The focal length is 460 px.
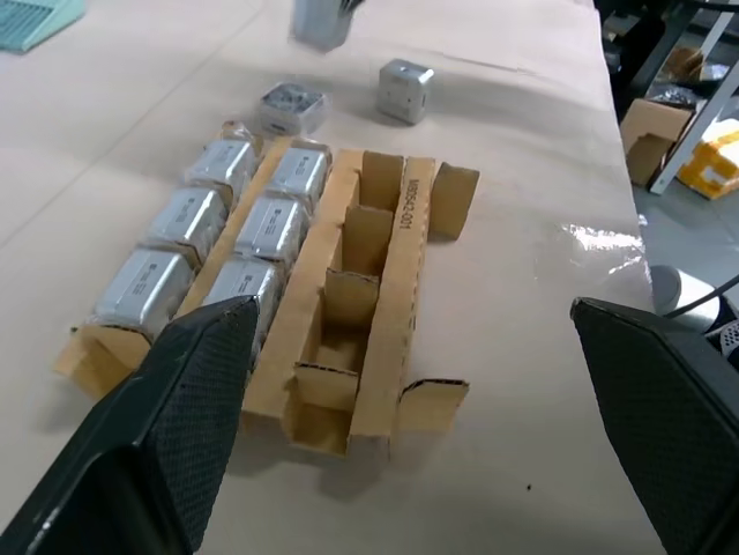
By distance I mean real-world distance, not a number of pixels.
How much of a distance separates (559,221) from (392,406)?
0.200 m

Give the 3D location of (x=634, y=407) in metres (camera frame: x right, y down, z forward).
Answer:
(0.046, 0.023, 0.079)

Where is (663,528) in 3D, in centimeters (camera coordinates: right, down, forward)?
(4.7, 4.0, 7.1)

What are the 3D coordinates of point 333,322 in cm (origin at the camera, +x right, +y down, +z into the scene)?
(-1.9, 2.2, 22.8)

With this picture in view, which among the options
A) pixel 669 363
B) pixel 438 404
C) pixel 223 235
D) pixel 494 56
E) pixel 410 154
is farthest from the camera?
pixel 494 56

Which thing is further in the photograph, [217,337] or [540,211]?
[540,211]

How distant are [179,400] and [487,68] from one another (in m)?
0.466

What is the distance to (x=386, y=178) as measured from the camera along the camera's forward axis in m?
0.273

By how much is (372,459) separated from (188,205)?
152 millimetres

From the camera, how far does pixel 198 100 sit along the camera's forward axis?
14.91 inches

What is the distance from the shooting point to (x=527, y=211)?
31.2 cm

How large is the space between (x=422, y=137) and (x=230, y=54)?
0.217 m

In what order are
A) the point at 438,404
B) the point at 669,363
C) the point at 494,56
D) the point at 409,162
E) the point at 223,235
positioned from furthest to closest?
1. the point at 494,56
2. the point at 409,162
3. the point at 223,235
4. the point at 438,404
5. the point at 669,363

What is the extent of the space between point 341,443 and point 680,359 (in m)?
0.149

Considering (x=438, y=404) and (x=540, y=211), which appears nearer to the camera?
(x=438, y=404)

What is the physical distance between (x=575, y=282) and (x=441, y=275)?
0.082 metres

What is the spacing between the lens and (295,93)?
1.167 ft

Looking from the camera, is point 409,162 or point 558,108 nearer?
point 409,162

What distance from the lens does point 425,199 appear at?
254mm

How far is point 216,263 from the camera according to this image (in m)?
0.216

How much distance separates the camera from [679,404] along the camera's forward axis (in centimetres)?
6.7

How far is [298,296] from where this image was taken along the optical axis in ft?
0.677

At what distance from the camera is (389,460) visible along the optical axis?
0.198 m
